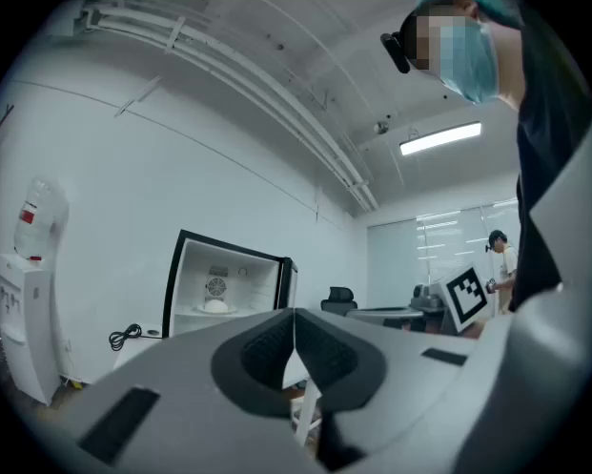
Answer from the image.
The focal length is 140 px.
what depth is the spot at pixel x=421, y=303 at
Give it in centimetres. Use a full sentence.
The spot at pixel x=421, y=303 lies at roughly 14.9 cm from the camera.

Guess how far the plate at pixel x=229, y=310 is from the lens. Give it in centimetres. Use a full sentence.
The plate at pixel x=229, y=310 has a depth from the camera of 48.9 cm.

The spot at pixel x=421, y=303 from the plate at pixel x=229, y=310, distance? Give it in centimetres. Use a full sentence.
A straight line from the spot at pixel x=421, y=303 to the plate at pixel x=229, y=310 would be 57.9 cm long.

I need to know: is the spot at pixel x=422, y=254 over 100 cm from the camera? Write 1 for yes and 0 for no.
1

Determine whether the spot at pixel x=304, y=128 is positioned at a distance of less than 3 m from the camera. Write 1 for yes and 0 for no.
1

